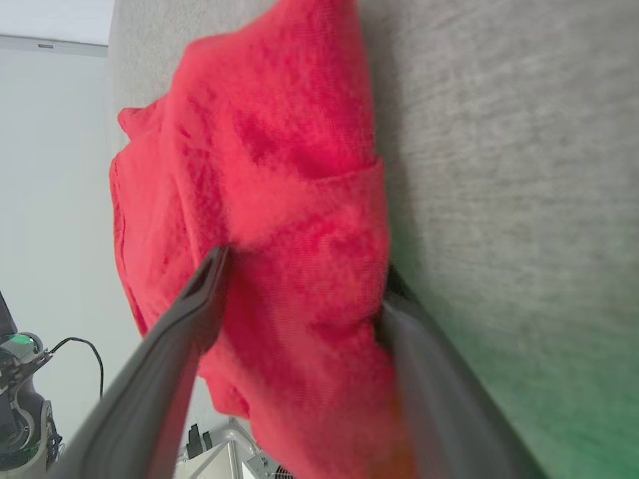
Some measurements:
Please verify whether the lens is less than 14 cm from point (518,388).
yes

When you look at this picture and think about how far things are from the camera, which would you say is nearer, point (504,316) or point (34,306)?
point (504,316)

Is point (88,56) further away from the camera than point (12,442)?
yes

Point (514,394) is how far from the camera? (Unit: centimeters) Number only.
7.0

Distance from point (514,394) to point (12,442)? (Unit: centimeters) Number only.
37.1

